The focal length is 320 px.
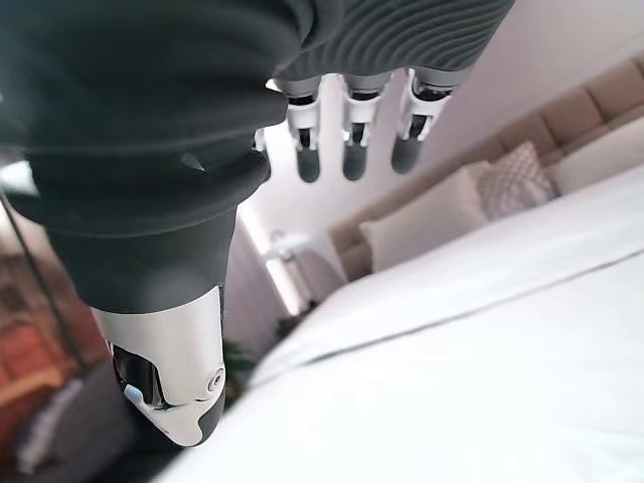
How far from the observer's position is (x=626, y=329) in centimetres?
37.9

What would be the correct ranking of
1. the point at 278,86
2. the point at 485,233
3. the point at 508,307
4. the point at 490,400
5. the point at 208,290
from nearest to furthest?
the point at 208,290, the point at 278,86, the point at 490,400, the point at 508,307, the point at 485,233

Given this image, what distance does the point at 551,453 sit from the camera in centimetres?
28.2

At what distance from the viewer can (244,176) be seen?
0.200 ft

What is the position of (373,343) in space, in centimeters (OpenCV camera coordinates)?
(15.1, 19.5, 71.3)

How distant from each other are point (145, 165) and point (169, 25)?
0.74 inches

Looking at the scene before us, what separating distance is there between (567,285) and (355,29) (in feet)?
2.129

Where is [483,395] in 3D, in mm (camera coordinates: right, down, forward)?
(219, 172, 395)

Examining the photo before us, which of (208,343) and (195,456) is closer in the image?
(208,343)

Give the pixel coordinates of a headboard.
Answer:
[564,112]

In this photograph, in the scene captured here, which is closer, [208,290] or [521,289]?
[208,290]

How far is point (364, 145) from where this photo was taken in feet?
0.544

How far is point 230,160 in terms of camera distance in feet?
0.195

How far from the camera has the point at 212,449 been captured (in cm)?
63.6

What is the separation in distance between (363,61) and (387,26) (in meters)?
0.011

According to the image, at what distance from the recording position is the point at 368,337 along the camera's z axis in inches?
29.69

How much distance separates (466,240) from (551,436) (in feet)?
3.023

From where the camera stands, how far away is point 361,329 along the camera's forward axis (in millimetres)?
810
